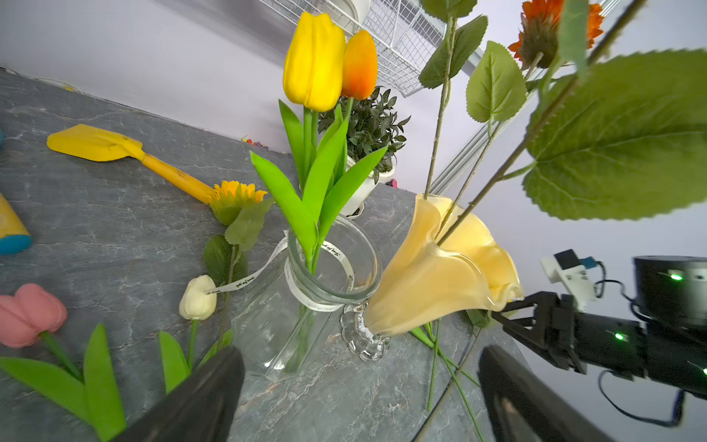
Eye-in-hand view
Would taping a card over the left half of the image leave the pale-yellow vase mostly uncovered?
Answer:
yes
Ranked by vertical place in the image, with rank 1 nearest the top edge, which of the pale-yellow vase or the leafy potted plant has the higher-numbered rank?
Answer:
the pale-yellow vase
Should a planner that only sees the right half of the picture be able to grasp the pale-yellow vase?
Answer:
yes
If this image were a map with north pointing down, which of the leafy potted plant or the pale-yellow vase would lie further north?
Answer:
the pale-yellow vase
